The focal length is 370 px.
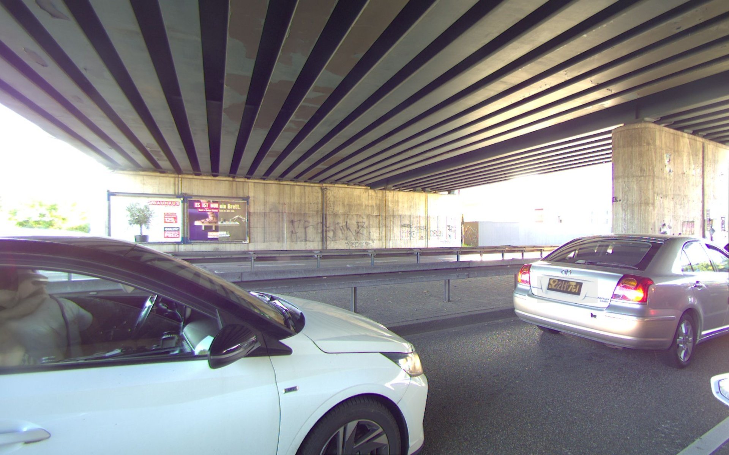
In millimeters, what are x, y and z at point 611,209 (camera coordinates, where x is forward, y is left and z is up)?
(12667, -8281, 683)

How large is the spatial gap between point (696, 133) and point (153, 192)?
26578 millimetres

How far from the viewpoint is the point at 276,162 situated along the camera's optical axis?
2384 cm

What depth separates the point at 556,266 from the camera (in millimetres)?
4552

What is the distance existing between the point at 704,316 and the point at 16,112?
17.9 metres

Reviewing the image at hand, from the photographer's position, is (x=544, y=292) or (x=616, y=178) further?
(x=616, y=178)

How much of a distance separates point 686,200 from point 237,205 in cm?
2286

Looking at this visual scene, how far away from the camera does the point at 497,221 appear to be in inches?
1491

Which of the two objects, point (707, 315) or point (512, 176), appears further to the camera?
point (512, 176)

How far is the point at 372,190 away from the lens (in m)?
29.9

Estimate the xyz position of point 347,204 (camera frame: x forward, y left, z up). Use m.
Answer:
(28.61, 1.52, 1.85)

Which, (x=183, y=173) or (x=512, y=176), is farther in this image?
(x=512, y=176)

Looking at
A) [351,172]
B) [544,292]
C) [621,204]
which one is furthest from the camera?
[351,172]

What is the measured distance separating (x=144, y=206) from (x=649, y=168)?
2423cm

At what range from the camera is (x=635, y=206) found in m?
12.1

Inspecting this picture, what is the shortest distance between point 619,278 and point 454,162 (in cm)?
1913

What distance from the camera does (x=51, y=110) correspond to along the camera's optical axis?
11942 mm

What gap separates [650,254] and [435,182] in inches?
1081

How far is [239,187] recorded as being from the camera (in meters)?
24.6

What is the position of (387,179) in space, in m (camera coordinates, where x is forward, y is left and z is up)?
(31.22, -1.65, 4.07)

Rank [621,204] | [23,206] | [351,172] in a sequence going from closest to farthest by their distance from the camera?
[621,204] < [351,172] < [23,206]

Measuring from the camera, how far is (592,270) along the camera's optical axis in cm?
419

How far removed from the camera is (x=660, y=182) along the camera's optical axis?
12565 millimetres
